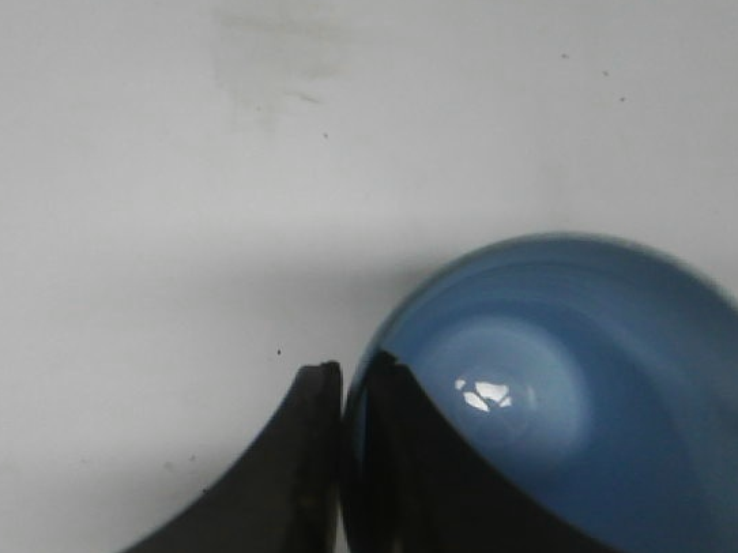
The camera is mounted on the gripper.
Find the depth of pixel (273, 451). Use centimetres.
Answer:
It's 8.6 cm away.
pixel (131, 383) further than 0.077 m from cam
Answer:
yep
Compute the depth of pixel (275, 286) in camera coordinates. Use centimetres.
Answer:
Close to 18.4 cm.
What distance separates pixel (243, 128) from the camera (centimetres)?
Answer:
I'd estimate 18.6 cm.
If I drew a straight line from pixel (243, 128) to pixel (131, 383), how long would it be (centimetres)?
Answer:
About 7.6 cm apart.
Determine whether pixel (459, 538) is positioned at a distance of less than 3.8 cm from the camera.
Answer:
nope
